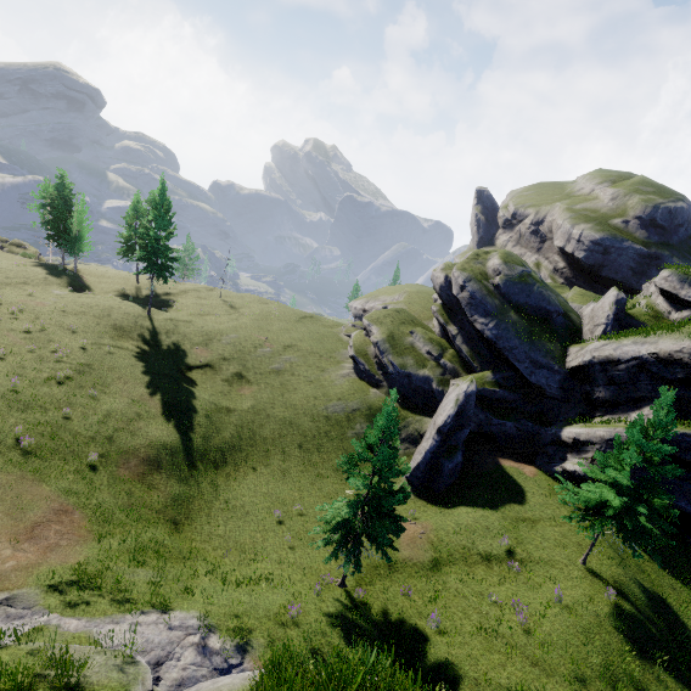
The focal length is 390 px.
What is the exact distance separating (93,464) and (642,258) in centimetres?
5908

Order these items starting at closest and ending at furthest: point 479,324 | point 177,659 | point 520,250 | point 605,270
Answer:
point 177,659 → point 479,324 → point 605,270 → point 520,250

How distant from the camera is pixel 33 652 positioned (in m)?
9.21

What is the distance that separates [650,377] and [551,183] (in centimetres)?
6068

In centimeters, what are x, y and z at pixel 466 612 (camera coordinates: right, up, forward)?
(601, -1323, 1968)

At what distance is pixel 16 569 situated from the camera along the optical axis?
14.5 meters

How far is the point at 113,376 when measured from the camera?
32.2 metres

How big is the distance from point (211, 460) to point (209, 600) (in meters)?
13.8

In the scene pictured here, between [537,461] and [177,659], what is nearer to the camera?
[177,659]

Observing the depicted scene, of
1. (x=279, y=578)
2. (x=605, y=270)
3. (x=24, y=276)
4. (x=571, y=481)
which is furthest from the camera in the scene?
(x=605, y=270)

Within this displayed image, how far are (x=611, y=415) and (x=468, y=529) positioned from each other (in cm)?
1270

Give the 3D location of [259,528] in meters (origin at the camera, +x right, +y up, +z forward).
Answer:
(-5.33, -11.37, 24.50)

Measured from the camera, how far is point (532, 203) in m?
63.9

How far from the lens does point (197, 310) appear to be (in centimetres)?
5281

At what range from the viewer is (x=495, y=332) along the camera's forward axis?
33.1m

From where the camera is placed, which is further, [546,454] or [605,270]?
[605,270]

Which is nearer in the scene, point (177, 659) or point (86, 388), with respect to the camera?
point (177, 659)

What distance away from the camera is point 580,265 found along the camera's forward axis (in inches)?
2003

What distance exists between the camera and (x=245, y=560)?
21907 mm

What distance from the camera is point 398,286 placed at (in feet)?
220

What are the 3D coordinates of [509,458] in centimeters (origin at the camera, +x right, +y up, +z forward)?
(1321, -905, 3169)

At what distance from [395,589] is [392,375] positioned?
2047 centimetres

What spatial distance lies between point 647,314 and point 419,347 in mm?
19267
